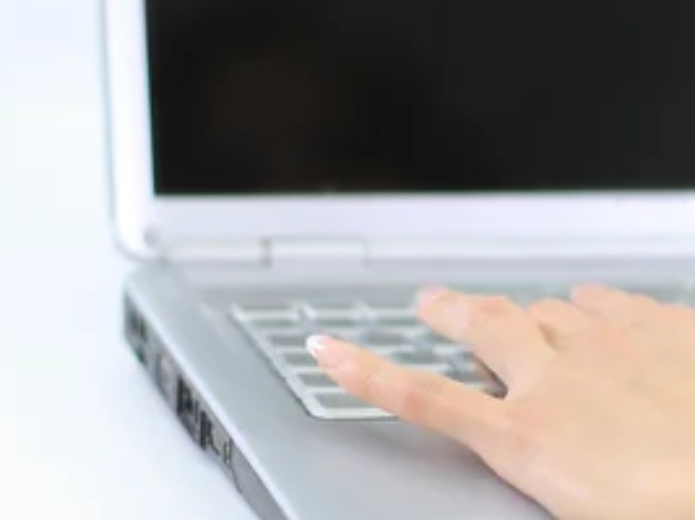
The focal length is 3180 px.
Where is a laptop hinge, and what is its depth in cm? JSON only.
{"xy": [269, 253], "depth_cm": 112.2}
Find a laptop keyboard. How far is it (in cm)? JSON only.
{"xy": [436, 349], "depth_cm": 98.6}
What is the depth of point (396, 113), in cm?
114.9
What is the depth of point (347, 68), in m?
1.143
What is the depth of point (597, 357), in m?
0.901
